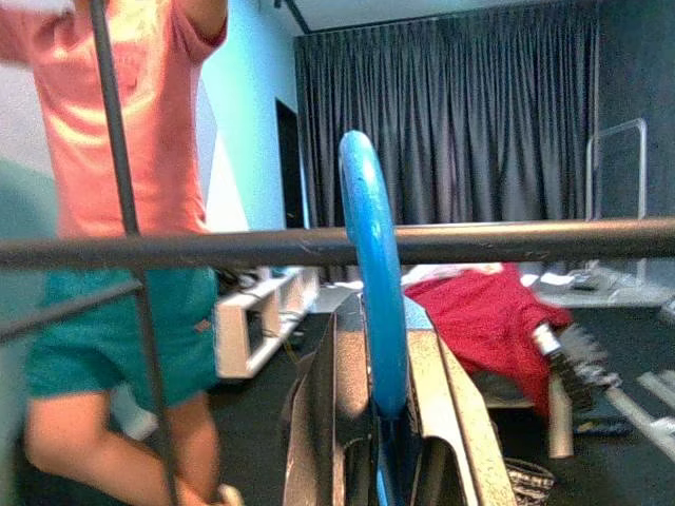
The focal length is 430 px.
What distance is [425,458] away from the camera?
65mm

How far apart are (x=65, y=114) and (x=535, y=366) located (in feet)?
4.290

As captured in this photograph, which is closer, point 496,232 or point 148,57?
point 496,232

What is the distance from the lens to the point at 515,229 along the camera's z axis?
278mm

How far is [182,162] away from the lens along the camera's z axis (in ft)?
2.945

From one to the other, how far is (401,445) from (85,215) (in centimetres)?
94.4

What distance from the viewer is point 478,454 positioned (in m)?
0.064

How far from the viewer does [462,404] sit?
0.071 meters

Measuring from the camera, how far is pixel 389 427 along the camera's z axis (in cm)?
7.1

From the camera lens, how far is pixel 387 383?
0.220 ft

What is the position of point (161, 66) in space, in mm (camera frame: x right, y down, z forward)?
(-328, -338, 791)

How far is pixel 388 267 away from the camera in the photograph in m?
0.065

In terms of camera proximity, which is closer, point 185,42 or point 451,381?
point 451,381

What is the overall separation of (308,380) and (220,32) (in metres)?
0.871

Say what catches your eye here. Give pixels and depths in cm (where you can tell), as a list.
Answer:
- hook (368, 273): 6.6 cm
- rail (526, 240)

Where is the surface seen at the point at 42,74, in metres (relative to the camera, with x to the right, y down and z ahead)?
(-0.545, -0.321, 0.783)

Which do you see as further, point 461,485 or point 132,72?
point 132,72

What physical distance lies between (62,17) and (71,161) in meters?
0.258
